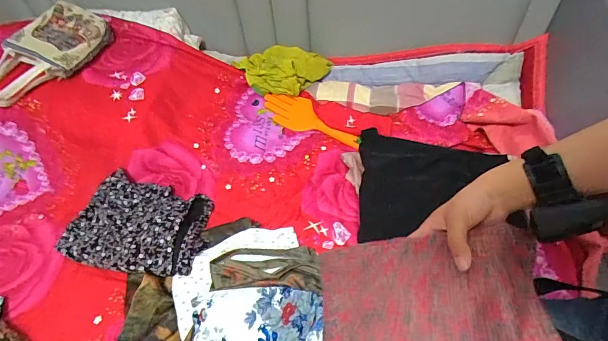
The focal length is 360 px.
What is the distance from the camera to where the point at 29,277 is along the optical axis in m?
0.678

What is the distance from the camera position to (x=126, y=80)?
836 millimetres

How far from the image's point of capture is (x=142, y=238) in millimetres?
651

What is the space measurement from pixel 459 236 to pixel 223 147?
1.882ft

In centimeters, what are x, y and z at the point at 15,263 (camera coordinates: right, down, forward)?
(-55.2, 17.9, 69.3)

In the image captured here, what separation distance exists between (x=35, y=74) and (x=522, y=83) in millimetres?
1098

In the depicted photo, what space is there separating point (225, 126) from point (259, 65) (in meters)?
0.184

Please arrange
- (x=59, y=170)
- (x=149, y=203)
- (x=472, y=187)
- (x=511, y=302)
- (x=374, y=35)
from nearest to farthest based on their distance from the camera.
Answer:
(x=511, y=302), (x=472, y=187), (x=149, y=203), (x=59, y=170), (x=374, y=35)

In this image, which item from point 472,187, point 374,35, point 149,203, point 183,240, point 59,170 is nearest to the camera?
point 472,187

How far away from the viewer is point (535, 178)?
1.294 feet

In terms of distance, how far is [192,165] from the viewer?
80.8cm

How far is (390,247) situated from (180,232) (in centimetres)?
40.2

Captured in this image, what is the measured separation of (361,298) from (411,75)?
24.47 inches

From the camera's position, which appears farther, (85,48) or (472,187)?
(85,48)

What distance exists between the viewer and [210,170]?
0.797 m

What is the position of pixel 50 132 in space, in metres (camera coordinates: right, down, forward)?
(-0.555, -0.084, 0.792)

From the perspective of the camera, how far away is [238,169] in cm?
79.3

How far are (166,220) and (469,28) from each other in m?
0.848

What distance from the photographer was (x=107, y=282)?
658mm

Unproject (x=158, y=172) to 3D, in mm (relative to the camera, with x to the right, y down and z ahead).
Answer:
(-321, 4, 796)

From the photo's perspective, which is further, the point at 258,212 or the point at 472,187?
the point at 258,212

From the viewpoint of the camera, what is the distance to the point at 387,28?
979mm

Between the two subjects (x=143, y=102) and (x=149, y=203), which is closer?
(x=149, y=203)
